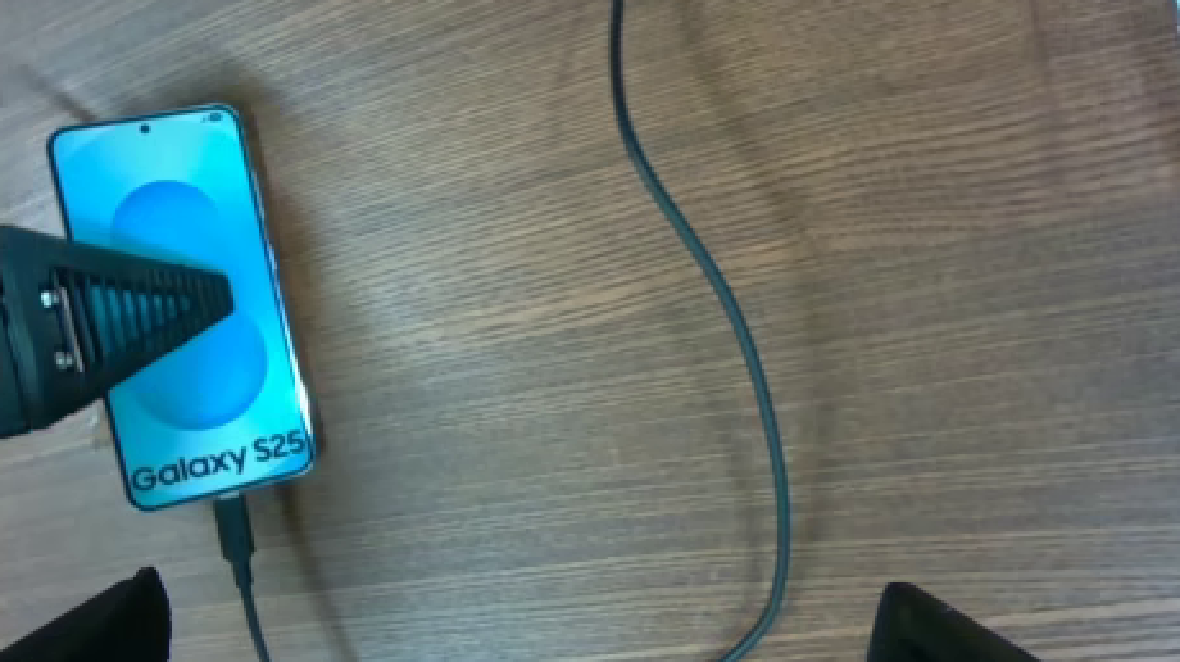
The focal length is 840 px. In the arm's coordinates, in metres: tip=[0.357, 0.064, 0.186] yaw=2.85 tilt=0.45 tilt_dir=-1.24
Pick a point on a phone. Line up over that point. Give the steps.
Phone: pixel (152, 170)
Spot straight below the gripper: (676, 384)
Gap right in the picture ≈ -0.192 m
Gap up in the picture ≈ 0.075 m
Picture right, in the arm's axes = (cos(yaw), sin(yaw)) = (cos(2.85), sin(2.85)) = (-0.958, 0.287)
Picture up, in the arm's axes = (-sin(yaw), cos(yaw)) = (-0.287, -0.958)
Move = gap right · picture right + gap up · picture up = -0.192 · (-0.958, 0.287) + 0.075 · (-0.287, -0.958) = (0.162, -0.127) m
Goal = tip + move = (0.357, 0.064) + (0.162, -0.127) = (0.519, -0.063) m
Length of the move = √(0.162² + (-0.127)²) = 0.206 m
Lined up to begin with (within 0.02 m)? 0.206 ≥ 0.02, so no
